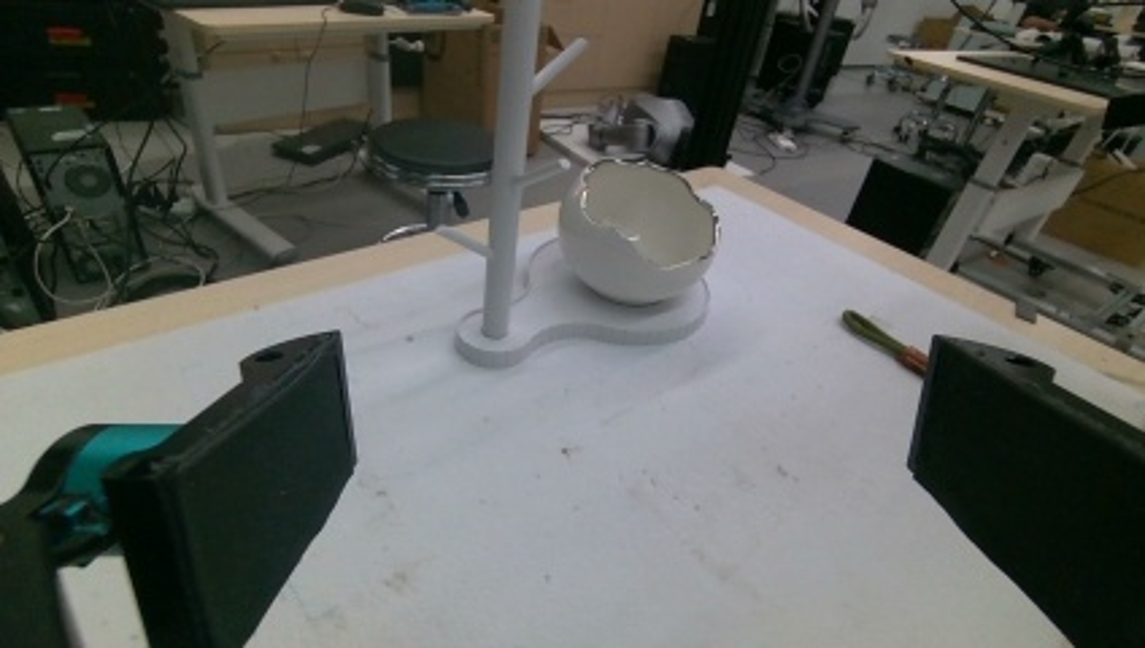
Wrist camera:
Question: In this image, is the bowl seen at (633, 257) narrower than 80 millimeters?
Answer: no

